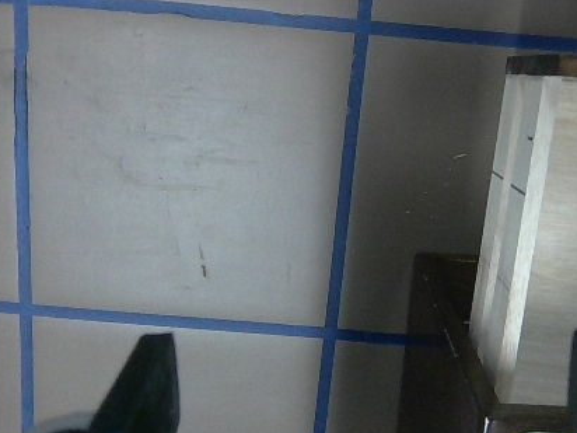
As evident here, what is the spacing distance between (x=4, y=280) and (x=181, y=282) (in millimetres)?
137

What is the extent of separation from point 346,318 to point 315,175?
0.118 meters

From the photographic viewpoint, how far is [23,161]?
19.45 inches

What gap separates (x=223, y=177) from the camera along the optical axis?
489 mm

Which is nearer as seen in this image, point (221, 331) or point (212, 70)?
point (212, 70)

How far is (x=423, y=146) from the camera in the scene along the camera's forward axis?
475 mm

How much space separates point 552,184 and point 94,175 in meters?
0.322

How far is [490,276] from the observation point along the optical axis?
350mm

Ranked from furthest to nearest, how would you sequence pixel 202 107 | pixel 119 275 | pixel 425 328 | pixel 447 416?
pixel 119 275 > pixel 202 107 > pixel 425 328 > pixel 447 416

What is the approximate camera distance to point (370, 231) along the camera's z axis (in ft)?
1.629

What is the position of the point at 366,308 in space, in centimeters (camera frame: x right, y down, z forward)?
(6.1, 7.2, 51.6)

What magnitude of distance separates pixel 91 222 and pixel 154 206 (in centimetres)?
5.0

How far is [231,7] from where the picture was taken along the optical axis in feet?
1.484

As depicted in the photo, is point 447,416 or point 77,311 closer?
point 447,416

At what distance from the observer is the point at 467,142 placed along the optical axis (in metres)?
0.472

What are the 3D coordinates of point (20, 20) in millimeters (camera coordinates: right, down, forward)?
(-188, -138, 463)

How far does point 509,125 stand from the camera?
1.108 ft

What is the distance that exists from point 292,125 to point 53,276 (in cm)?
22.0

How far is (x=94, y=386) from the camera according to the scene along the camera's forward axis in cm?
54.7

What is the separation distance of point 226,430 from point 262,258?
0.155 meters

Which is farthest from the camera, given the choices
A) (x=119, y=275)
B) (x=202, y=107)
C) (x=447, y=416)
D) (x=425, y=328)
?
(x=119, y=275)

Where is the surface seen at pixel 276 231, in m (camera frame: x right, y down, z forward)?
(-0.009, 0.012, 0.500)

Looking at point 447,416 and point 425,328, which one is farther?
point 425,328
